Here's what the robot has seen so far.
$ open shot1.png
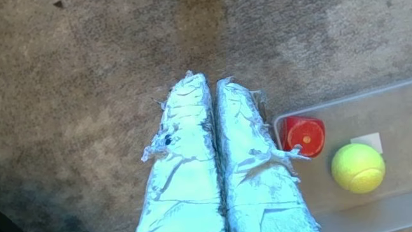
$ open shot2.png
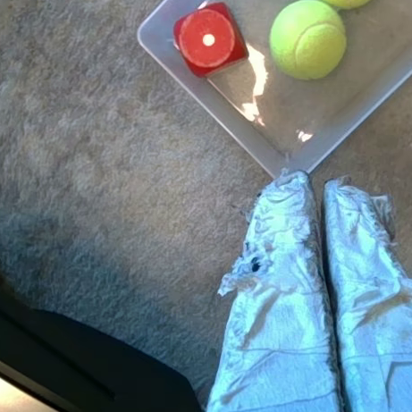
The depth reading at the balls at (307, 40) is 18.2 in.
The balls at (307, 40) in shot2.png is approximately 2.4 in in width.
